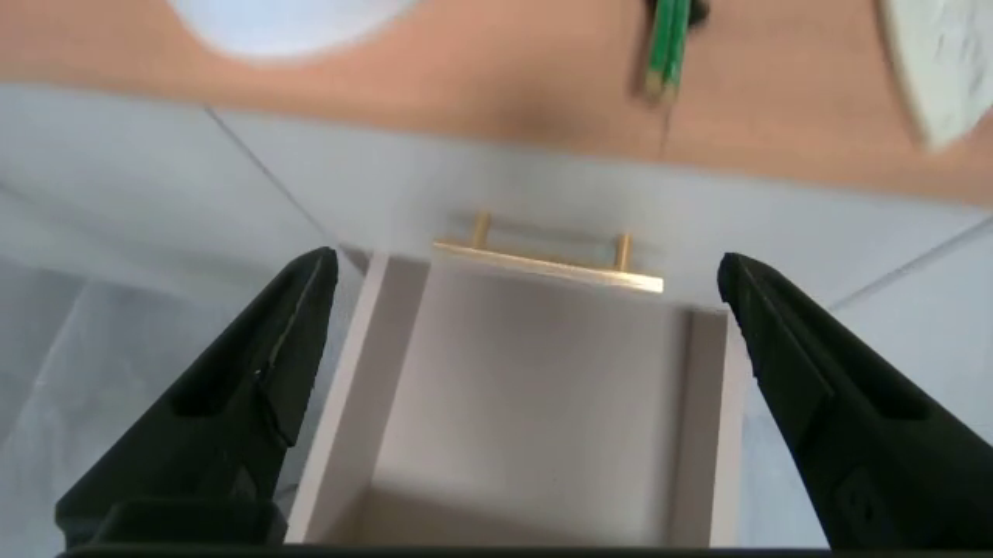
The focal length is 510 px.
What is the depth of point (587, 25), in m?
0.246
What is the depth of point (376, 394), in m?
0.514
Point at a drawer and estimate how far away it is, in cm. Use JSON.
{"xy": [529, 425], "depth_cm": 54.7}
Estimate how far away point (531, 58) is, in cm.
23.8
